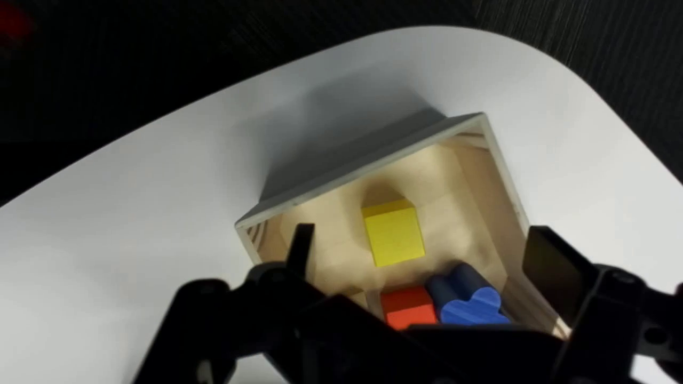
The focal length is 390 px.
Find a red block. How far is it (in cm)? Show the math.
Pixel: (406, 303)
Edges: (383, 312), (432, 303)
Apparent size = sqrt((432 - 383)**2 + (312 - 303)**2) = 50 px
True size ~ 2.9 cm
Depth = focal length * true size / apparent size = 390 * 2.9 / 50 = 22.6 cm
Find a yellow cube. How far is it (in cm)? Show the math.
Pixel: (392, 225)
Edges: (368, 238), (419, 226)
Apparent size = sqrt((419 - 368)**2 + (238 - 226)**2) = 52 px
True size ~ 2.9 cm
Depth = focal length * true size / apparent size = 390 * 2.9 / 52 = 21.8 cm
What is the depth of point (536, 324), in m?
0.22
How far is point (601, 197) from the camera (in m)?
0.26
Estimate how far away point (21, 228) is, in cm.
24.6
